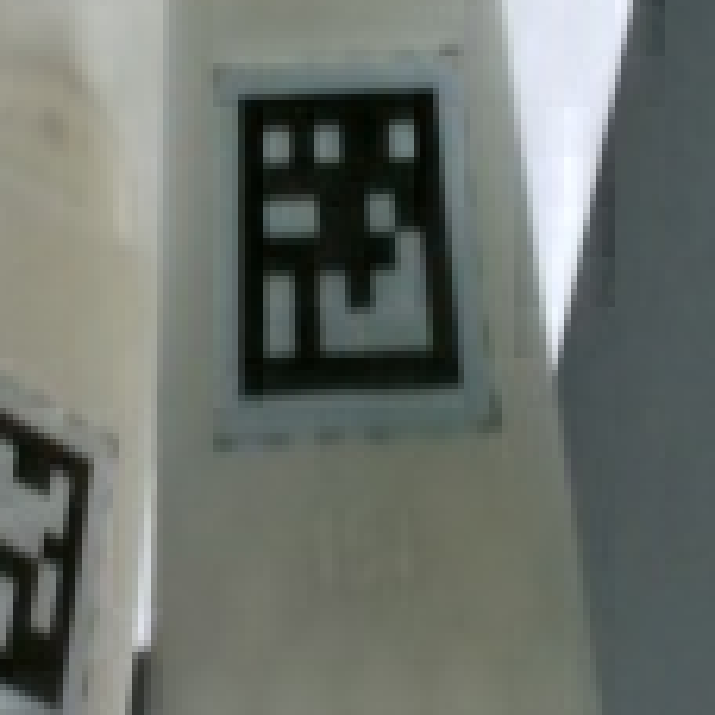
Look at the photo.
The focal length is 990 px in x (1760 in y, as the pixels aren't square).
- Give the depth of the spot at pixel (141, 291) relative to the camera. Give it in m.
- 0.146 m
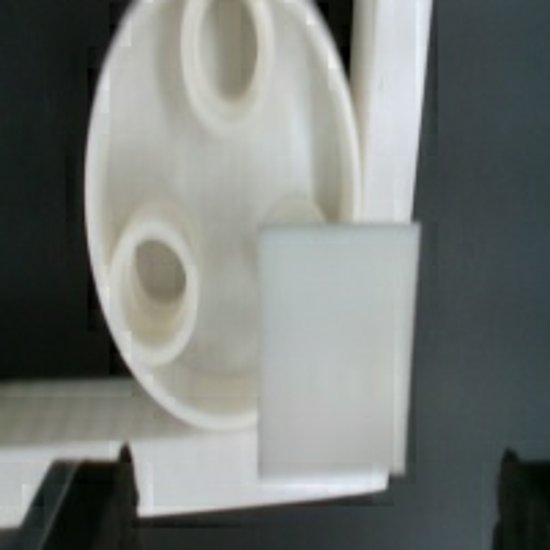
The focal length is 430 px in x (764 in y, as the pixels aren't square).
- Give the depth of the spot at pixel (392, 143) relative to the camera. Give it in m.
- 0.162 m
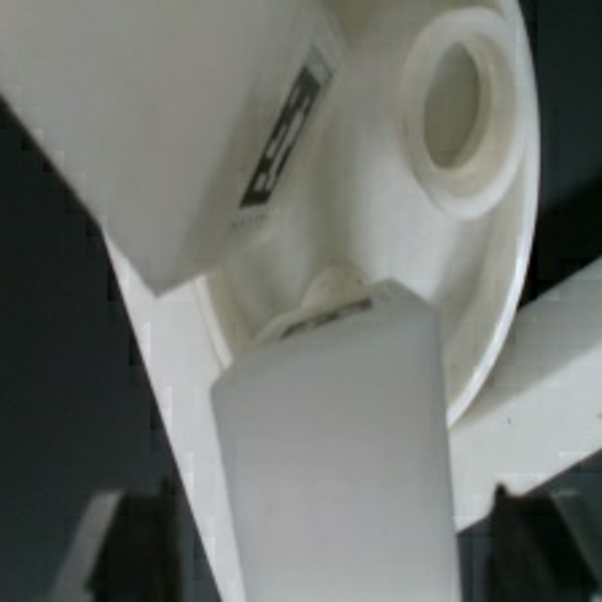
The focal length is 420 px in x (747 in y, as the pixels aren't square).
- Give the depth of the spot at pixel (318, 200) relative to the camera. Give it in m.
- 0.141 m
